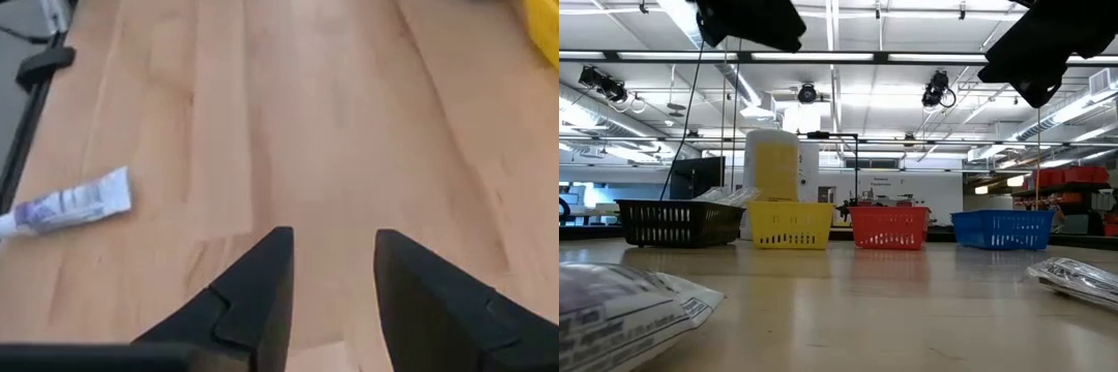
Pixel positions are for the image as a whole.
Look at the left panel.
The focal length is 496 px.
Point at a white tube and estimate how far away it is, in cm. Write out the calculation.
Position in the image: (63, 203)
Opposite edges: (56, 191), (69, 227)
Size in pixels = sqrt((69 - 56)^2 + (227 - 191)^2) = 38 px
Physical size ≈ 2.7 cm
Depth = focal length * physical size / size in pixels = 496 * 2.7 / 38 = 35.2 cm
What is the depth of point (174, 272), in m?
0.310
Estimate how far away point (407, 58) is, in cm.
37.7
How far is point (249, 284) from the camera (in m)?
0.076
